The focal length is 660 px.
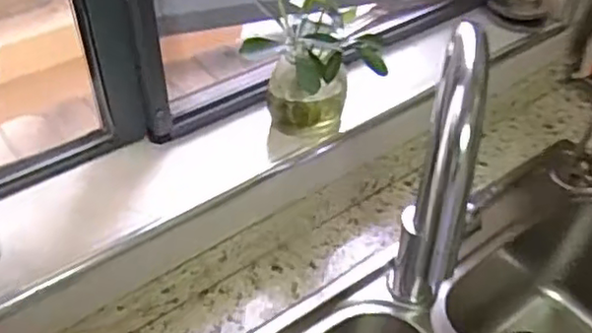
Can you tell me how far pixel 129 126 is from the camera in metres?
0.674

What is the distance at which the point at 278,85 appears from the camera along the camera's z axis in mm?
673

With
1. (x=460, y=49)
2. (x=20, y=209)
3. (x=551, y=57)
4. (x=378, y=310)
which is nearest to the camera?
(x=460, y=49)

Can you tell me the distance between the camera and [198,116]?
0.709 metres

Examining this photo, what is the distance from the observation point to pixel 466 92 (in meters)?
0.386

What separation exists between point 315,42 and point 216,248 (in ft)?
0.756

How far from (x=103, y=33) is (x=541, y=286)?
25.81 inches

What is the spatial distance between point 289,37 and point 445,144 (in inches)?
11.78

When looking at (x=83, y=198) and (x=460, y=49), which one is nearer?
(x=460, y=49)

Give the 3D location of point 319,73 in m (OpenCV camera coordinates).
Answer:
(0.022, -0.087, 0.616)

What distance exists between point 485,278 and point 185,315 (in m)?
0.464

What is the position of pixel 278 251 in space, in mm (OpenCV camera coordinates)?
(-19, 94, 726)

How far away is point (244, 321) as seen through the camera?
26.14 inches

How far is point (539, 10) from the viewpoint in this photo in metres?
0.871

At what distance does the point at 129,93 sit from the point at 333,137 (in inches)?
8.48

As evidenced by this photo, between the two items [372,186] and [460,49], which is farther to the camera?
[372,186]

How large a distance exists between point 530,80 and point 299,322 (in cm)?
48.9

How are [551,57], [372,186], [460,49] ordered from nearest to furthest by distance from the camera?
1. [460,49]
2. [372,186]
3. [551,57]

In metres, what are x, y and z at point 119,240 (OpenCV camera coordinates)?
(-0.162, 0.069, 0.612)

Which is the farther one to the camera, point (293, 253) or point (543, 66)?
point (543, 66)

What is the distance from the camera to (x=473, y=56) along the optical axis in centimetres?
40.1

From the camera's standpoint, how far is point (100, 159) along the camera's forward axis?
2.202 feet

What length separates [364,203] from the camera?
30.57 inches
